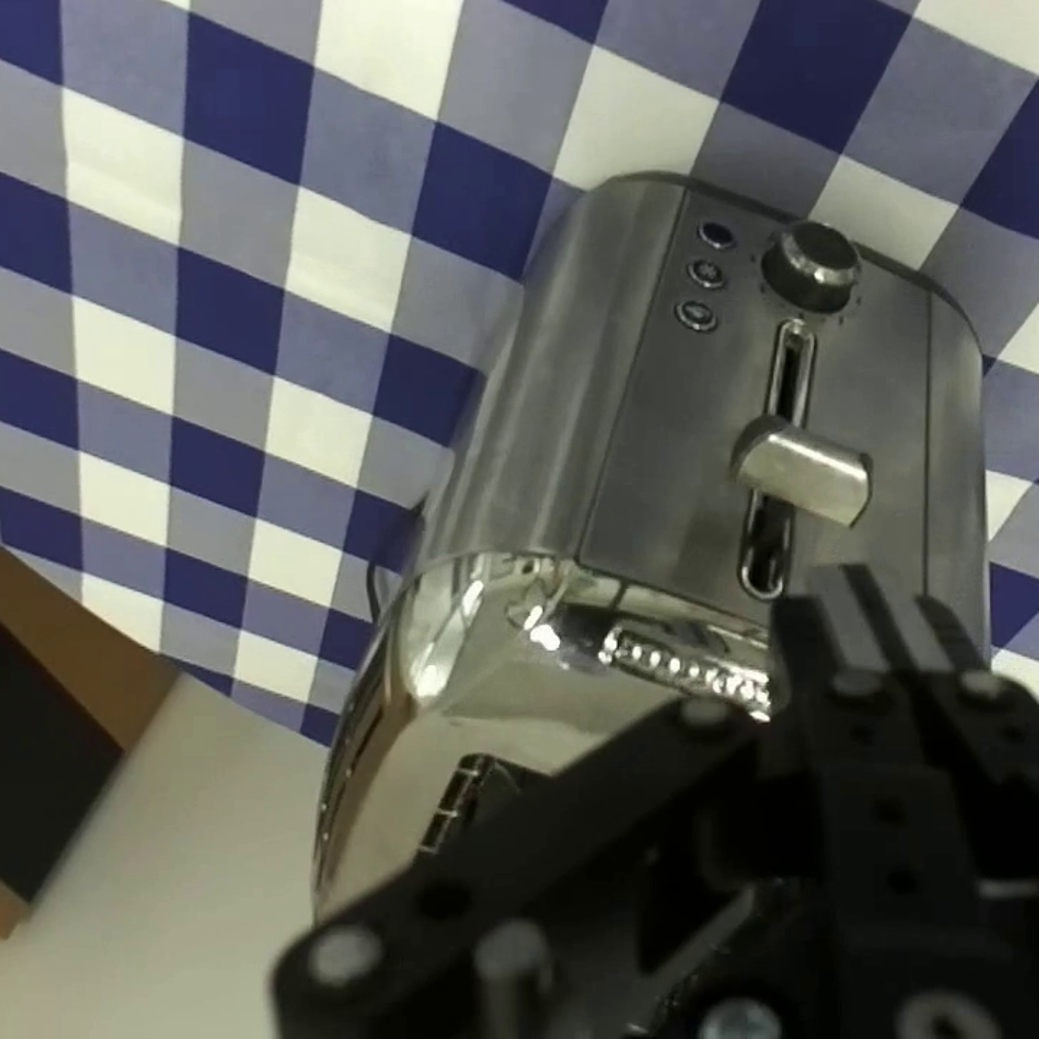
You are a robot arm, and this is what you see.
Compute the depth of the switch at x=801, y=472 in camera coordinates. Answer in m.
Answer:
0.240m
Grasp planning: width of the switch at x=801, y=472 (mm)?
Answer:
16mm
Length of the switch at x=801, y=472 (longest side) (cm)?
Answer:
3.2cm
